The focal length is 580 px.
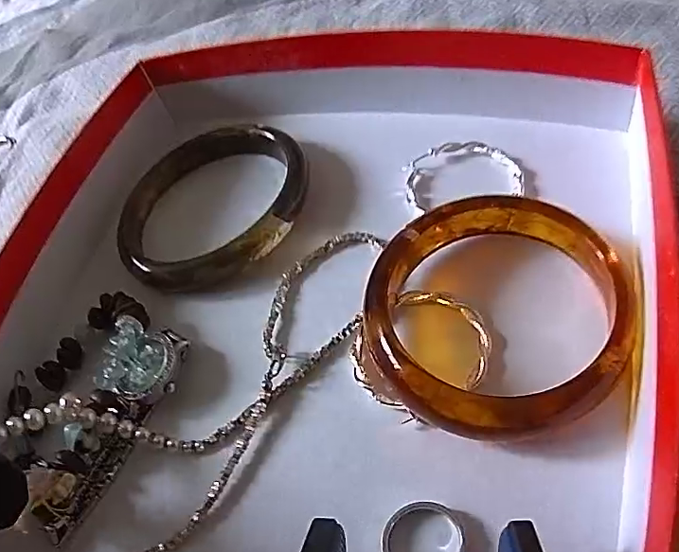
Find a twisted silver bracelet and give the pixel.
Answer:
(466, 169)

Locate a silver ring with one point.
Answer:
(425, 543)

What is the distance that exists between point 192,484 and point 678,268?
137mm

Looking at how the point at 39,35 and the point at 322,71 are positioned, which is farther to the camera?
the point at 39,35

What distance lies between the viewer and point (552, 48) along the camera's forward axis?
7.18 inches

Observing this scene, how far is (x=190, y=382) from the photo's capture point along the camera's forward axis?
0.17 m

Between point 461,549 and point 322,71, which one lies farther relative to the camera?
point 322,71

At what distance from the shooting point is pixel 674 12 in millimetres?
245

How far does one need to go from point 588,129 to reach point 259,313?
134mm

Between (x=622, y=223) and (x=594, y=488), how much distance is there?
0.09 meters

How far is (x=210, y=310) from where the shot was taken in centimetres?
18.8

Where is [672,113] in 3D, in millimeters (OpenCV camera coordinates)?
(124, -69, 194)

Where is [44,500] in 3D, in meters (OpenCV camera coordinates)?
(-0.090, 0.061, 0.148)

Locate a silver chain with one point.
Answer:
[258, 406]

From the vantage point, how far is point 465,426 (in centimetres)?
13.5

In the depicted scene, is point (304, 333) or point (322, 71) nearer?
point (304, 333)

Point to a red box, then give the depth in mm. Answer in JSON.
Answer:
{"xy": [665, 274], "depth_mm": 122}

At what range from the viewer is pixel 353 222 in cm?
19.6

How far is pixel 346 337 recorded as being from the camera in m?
0.17

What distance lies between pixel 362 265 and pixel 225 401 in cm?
5.9

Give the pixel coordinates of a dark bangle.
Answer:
(215, 222)

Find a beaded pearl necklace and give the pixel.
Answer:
(34,418)

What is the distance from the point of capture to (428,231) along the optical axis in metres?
0.17
